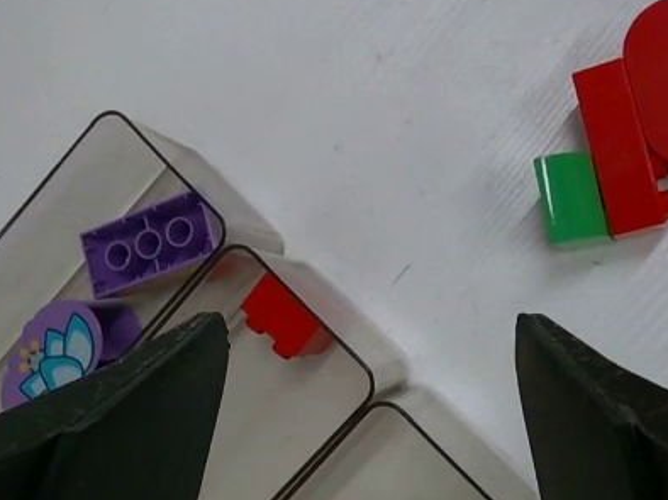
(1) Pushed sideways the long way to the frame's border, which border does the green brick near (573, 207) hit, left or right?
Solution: left
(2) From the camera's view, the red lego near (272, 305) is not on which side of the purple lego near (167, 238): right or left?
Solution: left
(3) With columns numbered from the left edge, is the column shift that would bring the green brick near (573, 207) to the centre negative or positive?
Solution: negative
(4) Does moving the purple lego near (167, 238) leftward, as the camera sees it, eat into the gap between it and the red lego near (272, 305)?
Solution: no
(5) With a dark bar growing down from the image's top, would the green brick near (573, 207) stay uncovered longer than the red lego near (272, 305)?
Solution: no
